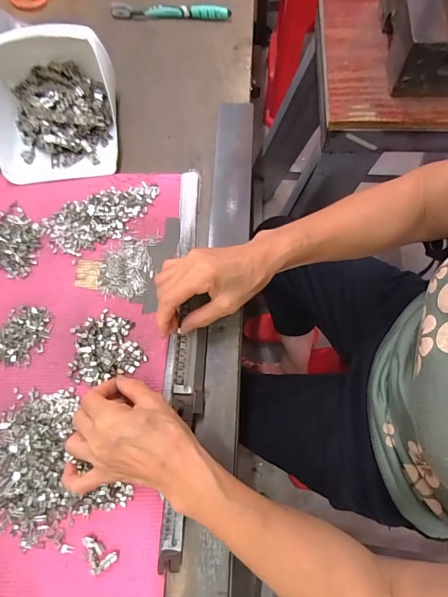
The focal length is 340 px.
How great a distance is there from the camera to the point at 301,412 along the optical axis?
52.9cm

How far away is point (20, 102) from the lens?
496 millimetres

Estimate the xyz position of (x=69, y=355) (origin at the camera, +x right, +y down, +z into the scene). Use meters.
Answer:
(-0.170, 0.065, 0.378)

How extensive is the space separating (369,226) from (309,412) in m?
0.303

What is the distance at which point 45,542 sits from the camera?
0.317m

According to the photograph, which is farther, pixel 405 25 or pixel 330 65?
pixel 330 65

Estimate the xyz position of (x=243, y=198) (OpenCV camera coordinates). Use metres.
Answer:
(0.025, -0.123, 0.444)

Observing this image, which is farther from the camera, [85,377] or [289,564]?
[85,377]

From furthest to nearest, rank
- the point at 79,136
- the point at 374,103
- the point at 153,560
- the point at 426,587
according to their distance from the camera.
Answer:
the point at 374,103 → the point at 79,136 → the point at 153,560 → the point at 426,587

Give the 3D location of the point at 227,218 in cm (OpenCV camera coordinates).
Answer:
(0.5, -9.6, 43.4)

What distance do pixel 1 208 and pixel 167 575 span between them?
0.457 meters

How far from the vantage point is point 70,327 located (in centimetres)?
39.0

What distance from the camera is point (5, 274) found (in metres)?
0.414

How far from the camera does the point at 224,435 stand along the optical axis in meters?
0.355

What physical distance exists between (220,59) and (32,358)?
49.8 cm

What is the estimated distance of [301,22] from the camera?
1111 mm

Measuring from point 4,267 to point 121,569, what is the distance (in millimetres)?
348

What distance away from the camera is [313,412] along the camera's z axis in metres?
0.528

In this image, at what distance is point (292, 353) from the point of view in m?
0.838

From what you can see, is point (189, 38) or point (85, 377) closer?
point (85, 377)

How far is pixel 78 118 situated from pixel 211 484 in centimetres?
46.2

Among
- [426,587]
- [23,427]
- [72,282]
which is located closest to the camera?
[426,587]

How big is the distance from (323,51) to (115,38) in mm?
331
